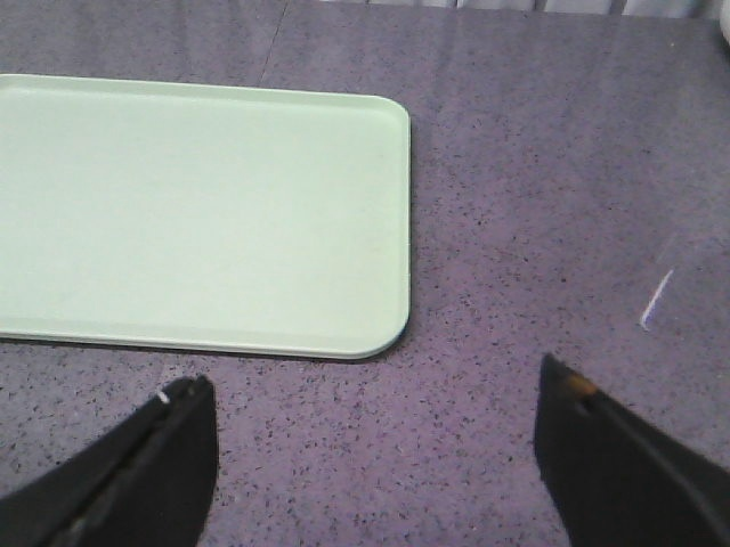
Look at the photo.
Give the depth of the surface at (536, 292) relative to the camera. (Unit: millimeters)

348

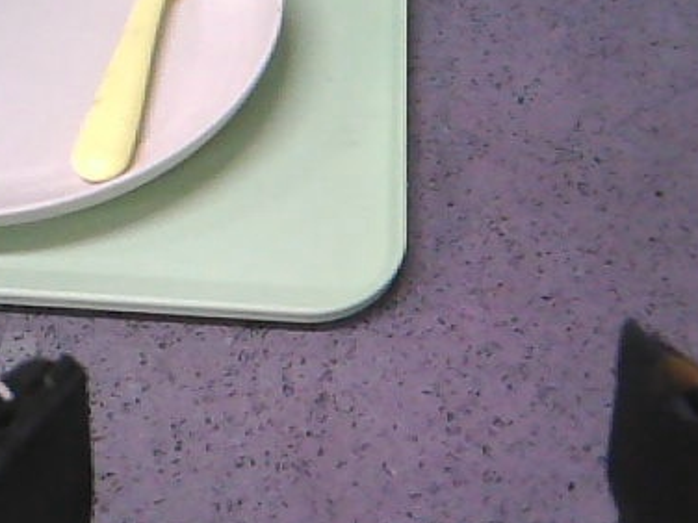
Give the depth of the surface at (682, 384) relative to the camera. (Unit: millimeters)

101

